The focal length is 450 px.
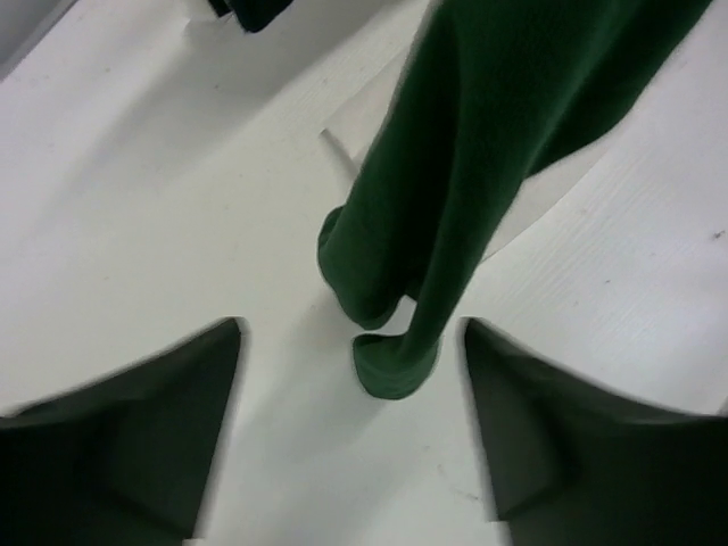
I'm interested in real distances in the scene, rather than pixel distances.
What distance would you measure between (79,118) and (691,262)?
1.859 ft

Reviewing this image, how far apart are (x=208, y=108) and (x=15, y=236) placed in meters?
0.23

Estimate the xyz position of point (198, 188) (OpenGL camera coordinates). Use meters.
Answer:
(-0.155, 0.080, -0.401)

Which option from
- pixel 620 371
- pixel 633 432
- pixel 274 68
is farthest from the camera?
pixel 274 68

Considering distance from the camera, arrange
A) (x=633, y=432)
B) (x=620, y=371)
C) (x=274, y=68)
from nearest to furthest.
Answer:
(x=633, y=432) < (x=620, y=371) < (x=274, y=68)

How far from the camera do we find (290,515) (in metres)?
0.37

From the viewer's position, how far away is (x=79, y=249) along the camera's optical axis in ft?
1.35

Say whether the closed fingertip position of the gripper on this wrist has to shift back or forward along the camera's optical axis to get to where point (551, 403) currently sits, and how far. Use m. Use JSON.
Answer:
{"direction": "back", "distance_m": 0.073}

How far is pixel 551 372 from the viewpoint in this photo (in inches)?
3.69

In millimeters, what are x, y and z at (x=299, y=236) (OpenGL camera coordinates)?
(-60, 35, -387)

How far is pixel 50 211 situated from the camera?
41.7 centimetres

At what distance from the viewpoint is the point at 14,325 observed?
1.349 feet

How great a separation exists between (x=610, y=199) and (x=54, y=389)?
0.52 m

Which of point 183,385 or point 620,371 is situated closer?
point 183,385

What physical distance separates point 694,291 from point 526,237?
0.14 m

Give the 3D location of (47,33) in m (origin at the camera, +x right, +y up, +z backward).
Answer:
(-0.326, 0.244, -0.441)

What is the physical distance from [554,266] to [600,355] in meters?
0.08

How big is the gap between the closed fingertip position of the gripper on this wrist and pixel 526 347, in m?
0.25

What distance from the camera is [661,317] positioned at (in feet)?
1.15

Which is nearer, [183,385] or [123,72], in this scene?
[183,385]

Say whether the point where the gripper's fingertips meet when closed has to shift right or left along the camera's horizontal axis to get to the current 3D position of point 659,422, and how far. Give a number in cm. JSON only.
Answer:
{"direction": "right", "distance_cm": 4.4}

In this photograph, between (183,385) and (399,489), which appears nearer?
(183,385)

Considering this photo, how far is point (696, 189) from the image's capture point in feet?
1.16

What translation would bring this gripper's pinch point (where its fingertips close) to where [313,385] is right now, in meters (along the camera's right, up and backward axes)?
(-0.041, -0.077, -0.227)

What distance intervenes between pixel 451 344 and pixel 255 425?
182mm

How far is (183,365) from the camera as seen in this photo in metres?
0.10

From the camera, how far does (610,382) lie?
1.137 ft
